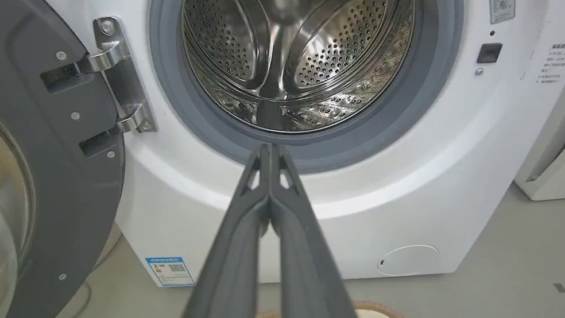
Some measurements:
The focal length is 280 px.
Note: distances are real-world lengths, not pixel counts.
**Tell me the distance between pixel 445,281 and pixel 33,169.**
About 71.8 centimetres apart.

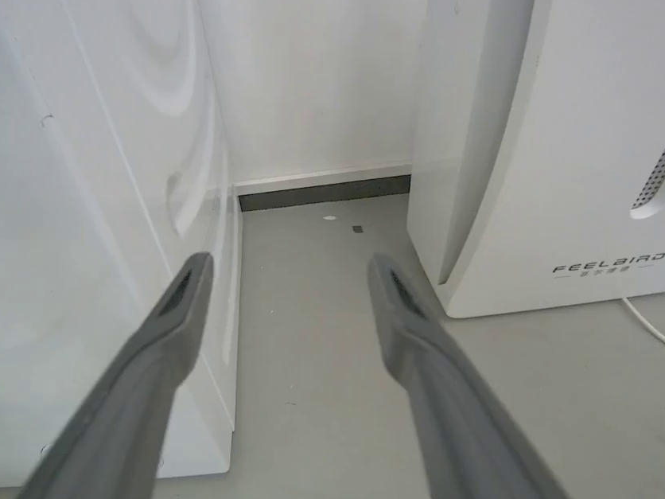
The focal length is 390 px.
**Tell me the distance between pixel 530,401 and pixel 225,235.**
About 44.7 centimetres apart.

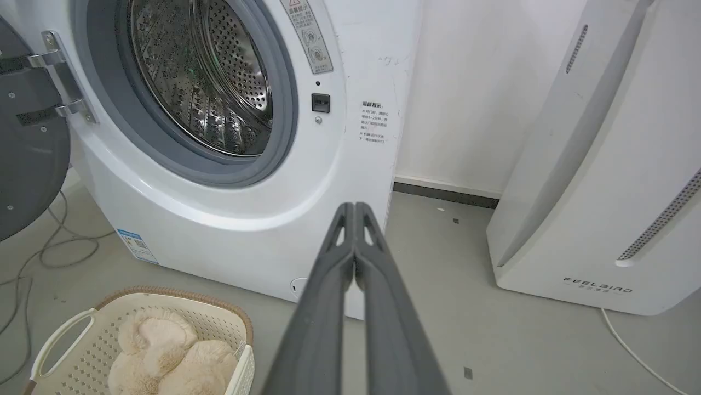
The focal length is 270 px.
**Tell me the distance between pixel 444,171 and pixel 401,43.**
About 70.7 centimetres apart.

